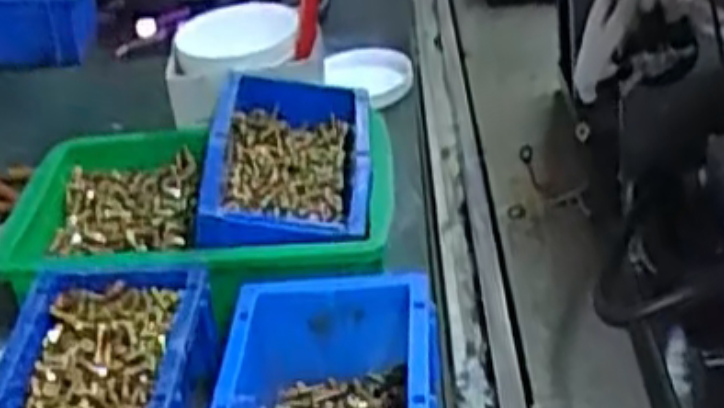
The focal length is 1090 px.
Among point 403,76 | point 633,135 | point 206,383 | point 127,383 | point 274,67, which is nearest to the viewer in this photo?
point 127,383

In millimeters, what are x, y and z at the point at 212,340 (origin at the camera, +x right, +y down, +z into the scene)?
(-86, 79, 625)

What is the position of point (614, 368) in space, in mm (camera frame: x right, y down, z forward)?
(155, 101, 671)

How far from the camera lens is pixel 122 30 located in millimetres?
1112

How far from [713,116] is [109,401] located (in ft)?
1.399

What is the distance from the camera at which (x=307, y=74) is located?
81.5cm

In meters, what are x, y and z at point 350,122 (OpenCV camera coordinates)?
(-0.008, -0.057, 0.770)

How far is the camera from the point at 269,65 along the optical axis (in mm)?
846

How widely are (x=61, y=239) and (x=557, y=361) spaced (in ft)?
1.088

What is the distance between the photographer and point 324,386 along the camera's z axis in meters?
0.625

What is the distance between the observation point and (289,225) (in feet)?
2.163

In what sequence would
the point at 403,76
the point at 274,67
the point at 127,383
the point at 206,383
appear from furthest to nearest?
the point at 403,76, the point at 274,67, the point at 206,383, the point at 127,383

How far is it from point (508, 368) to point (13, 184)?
1.338ft

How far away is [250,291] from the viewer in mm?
612

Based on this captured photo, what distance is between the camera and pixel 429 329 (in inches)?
23.85

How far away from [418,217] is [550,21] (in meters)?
0.407

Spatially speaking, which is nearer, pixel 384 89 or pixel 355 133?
pixel 355 133

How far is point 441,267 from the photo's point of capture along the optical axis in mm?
811

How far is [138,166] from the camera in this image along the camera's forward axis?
807mm

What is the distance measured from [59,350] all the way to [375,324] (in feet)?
0.585

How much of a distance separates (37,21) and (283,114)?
0.431 meters

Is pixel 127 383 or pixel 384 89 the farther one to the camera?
pixel 384 89

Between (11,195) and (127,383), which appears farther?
(11,195)
